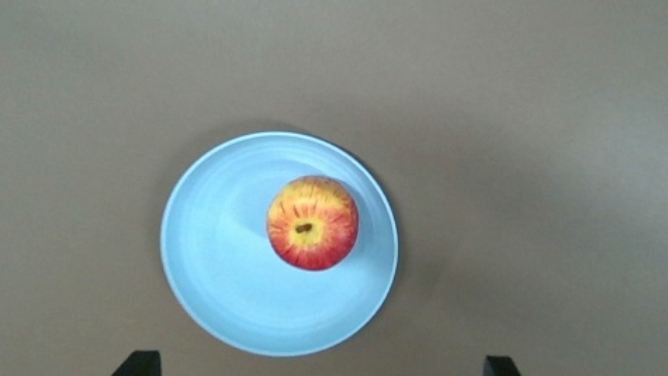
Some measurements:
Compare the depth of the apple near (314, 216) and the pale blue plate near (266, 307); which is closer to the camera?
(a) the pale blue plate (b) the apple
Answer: (b) the apple
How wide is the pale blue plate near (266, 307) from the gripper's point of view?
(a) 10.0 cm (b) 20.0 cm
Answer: (b) 20.0 cm
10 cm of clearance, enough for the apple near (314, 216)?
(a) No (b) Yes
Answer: (b) Yes
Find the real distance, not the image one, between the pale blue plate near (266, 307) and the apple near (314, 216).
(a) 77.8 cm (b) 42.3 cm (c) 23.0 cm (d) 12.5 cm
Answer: (d) 12.5 cm
